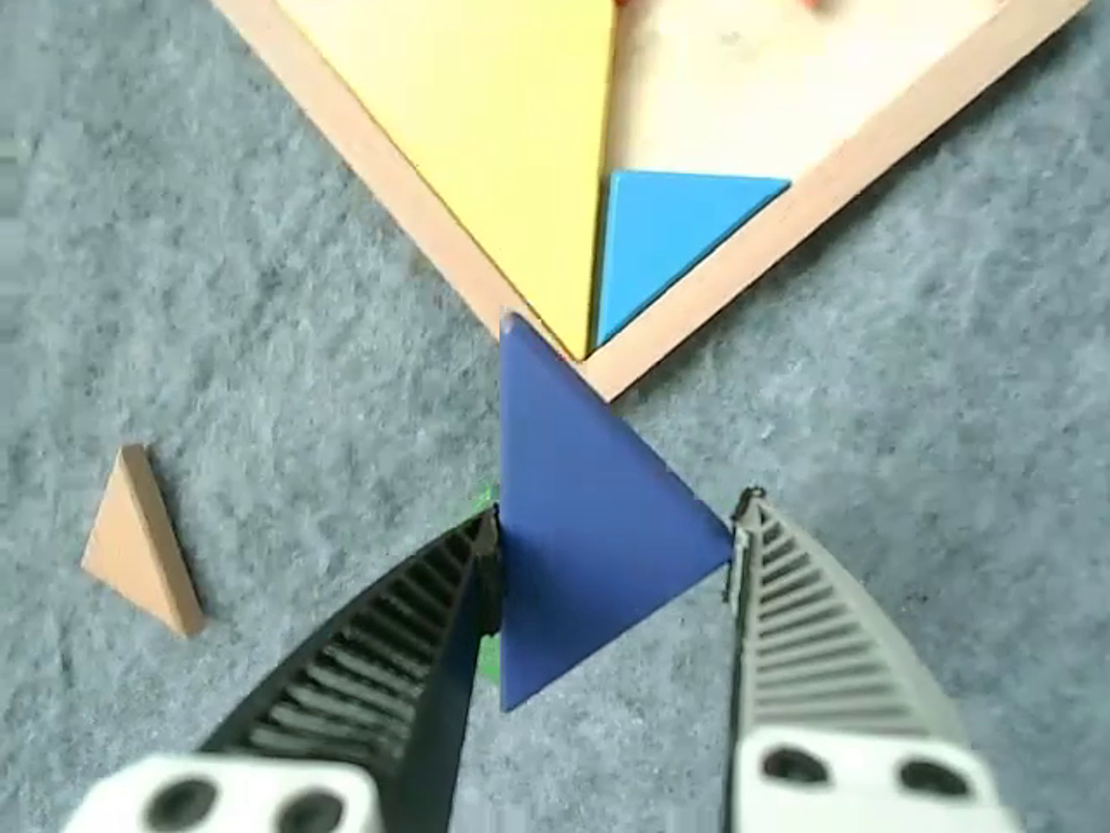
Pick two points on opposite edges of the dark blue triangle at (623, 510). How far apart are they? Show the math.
True size ~ 3.2 cm
Opposite edges: (500, 512), (712, 510)
Size in pixels = sqrt((712 - 500)**2 + (512 - 510)**2) = 212 px
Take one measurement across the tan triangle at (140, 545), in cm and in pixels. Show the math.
True size ~ 2.5 cm
Opposite edges: (82, 566), (175, 534)
Size in pixels = sqrt((175 - 82)**2 + (566 - 534)**2) = 98 px
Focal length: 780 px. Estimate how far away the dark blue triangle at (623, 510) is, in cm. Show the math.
Depth = focal length * true size / size in pixels = 780 * 3.2 / 212 = 11.8 cm
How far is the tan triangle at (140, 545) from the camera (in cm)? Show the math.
Depth = focal length * true size / size in pixels = 780 * 2.5 / 98 = 19.9 cm
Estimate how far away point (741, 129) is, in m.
0.154
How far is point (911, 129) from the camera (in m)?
0.144
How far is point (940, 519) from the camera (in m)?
0.165
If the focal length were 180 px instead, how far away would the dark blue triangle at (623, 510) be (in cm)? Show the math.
Depth = focal length * true size / size in pixels = 180 * 3.2 / 212 = 2.7 cm
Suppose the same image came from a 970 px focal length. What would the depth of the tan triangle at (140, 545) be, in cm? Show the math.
Depth = focal length * true size / size in pixels = 970 * 2.5 / 98 = 24.7 cm
